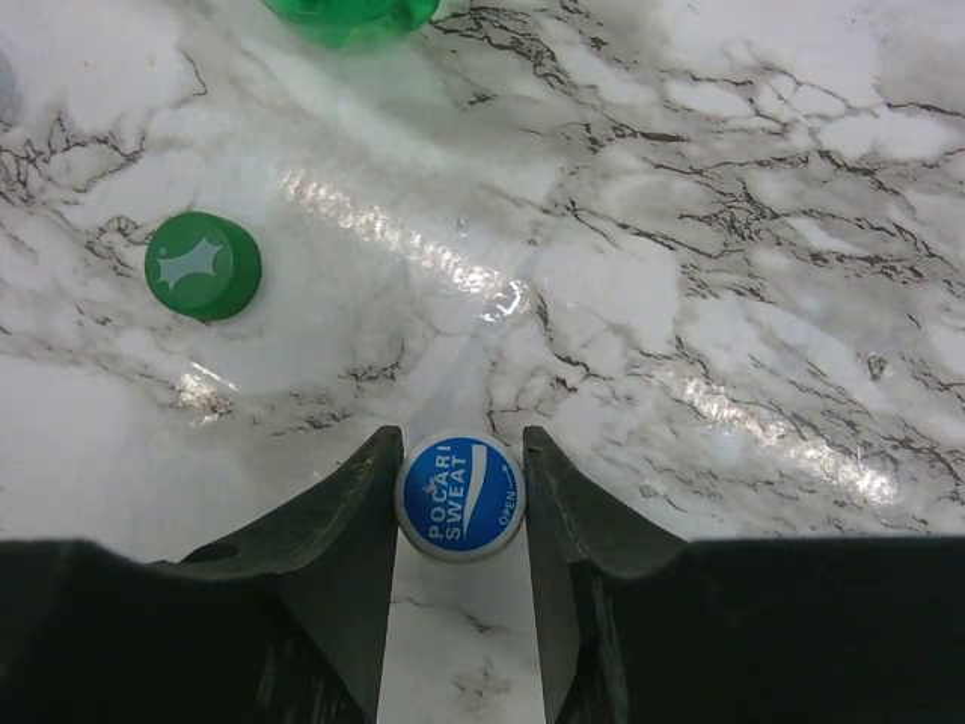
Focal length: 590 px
- To get to the blue-and-white cap at (460, 495) in this view, which way must the loose green cap at (204, 267) slide, left or right?
= right
- Would moving the gripper ahead by 0.03 m carry its fingertips past the loose green cap at (204, 267)? True or false?
= False.
